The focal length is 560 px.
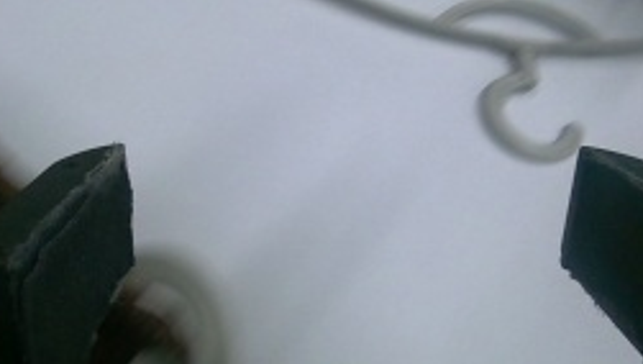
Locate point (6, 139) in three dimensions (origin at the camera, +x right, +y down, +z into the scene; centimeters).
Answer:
(-18.1, -2.4, 31.0)

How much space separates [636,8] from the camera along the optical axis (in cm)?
42.9

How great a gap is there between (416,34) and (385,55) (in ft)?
0.10

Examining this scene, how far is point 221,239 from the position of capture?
29.8 cm

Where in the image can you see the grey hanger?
[511, 26]

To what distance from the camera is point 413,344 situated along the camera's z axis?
284mm

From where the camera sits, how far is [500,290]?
0.30 m

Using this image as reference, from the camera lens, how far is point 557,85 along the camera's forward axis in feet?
1.25

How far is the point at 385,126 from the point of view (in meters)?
0.35

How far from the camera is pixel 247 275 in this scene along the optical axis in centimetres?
29.0

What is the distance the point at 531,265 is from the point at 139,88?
0.827 feet

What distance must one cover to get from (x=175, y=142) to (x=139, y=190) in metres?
0.04

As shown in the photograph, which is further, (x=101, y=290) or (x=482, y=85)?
(x=482, y=85)

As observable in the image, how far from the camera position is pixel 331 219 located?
0.31 m

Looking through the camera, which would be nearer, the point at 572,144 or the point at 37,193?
the point at 37,193

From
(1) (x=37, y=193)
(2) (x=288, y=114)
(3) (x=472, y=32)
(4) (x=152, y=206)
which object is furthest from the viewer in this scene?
(3) (x=472, y=32)

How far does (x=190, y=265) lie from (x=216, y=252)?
15 mm

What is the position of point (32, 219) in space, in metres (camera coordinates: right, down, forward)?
(-0.037, 0.005, 0.069)
